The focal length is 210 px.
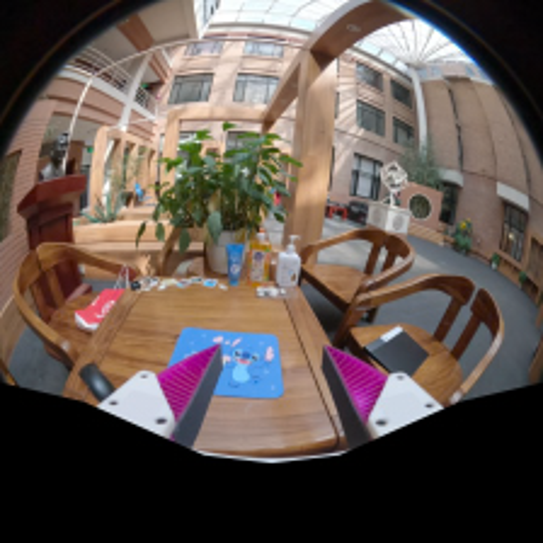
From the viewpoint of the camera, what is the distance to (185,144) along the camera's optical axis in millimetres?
923

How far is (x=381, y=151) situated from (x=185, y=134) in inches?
278.80

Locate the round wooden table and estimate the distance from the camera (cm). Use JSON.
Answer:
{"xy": [170, 328], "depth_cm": 52.4}

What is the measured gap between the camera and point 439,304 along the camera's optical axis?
2.008 m

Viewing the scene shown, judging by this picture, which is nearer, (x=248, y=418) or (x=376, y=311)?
(x=248, y=418)

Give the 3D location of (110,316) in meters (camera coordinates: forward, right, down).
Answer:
(0.503, -0.502, 0.142)

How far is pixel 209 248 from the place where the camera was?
1215 mm

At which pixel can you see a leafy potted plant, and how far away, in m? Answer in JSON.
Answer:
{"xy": [219, 183], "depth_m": 1.062}

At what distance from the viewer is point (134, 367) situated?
14.57 inches

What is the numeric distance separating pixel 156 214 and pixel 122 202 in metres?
5.343

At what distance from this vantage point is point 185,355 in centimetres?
44.4

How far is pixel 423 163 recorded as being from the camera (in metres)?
5.824

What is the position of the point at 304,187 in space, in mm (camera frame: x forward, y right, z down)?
(1730, 280, -719)

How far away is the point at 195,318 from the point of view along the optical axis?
22.98 inches

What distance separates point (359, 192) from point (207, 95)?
6.556 meters

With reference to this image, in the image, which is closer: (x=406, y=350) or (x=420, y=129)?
(x=406, y=350)

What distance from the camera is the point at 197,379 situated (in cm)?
10.0

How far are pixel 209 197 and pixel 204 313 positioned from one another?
0.703m
